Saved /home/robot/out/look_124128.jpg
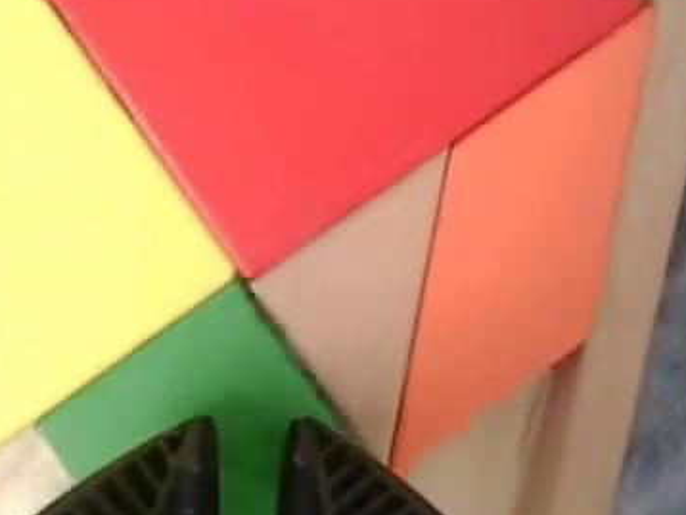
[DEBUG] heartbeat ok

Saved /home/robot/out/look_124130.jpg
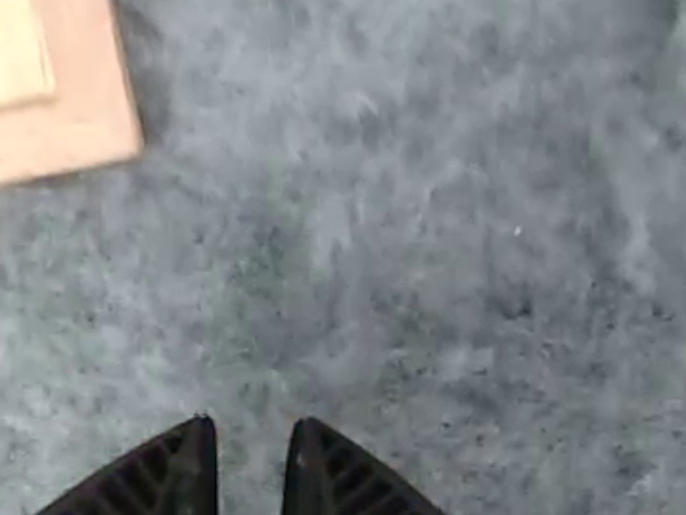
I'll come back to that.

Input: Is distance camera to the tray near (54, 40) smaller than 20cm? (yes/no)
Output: Yes
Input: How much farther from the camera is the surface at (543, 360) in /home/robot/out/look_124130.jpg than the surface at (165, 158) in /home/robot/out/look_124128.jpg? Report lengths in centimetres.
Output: 2.3cm
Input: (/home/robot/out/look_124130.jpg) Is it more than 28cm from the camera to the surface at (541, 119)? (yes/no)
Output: No
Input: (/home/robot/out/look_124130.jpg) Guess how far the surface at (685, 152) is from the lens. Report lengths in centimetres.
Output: 14.9cm
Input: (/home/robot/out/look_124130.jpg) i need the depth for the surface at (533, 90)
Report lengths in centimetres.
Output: 14.4cm
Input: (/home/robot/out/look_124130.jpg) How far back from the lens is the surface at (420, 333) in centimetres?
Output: 14.4cm
